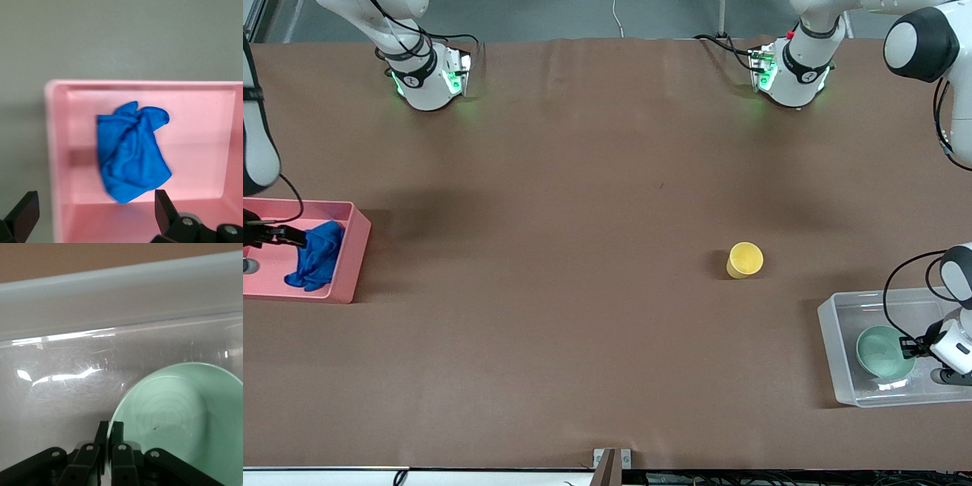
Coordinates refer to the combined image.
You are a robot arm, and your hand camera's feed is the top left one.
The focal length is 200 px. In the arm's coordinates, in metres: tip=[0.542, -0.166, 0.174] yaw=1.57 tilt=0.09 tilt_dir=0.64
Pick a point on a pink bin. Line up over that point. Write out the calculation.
Pink bin: pixel (52, 151)
Where the gripper would land: (96, 136)
Gap right in the picture ≈ -0.056 m
Gap up in the picture ≈ 0.005 m (measured in the arm's xy plane; from this camera angle, the point appears below the landing spot)
Picture right, in the arm's axes = (cos(yaw), sin(yaw)) = (cos(1.57), sin(1.57)) = (0.001, 1.000)
Picture up, in the arm's axes = (-sin(yaw), cos(yaw)) = (-1.000, 0.001)
Move = gap right × picture right + gap up × picture up = -0.056 × (0.001, 1.000) + 0.005 × (-1.000, 0.001) = (-0.005, -0.056) m
New position = tip + move = (0.542, -0.166) + (-0.005, -0.056) = (0.537, -0.222) m
Length of the move = √((-0.005)² + (-0.056)²) = 0.056 m
Lined up before moving (within 0.02 m)? 0.056 ≥ 0.02, so no
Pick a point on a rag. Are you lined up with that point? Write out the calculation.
Rag: pixel (131, 156)
Where the gripper would land: (96, 136)
Gap right in the picture ≈ 0.057 m
Gap up in the picture ≈ -0.029 m
Picture right, in the arm's axes = (cos(yaw), sin(yaw)) = (cos(1.57), sin(1.57)) = (0.001, 1.000)
Picture up, in the arm's axes = (-sin(yaw), cos(yaw)) = (-1.000, 0.001)
Move = gap right × picture right + gap up × picture up = 0.057 × (0.001, 1.000) + (-0.029) × (-1.000, 0.001) = (0.029, 0.057) m
New position = tip + move = (0.542, -0.166) + (0.029, 0.057) = (0.571, -0.109) m
Length of the move = √(0.029² + 0.057²) = 0.064 m
Lined up (within 0.02 m)? 0.064 ≥ 0.02, so no
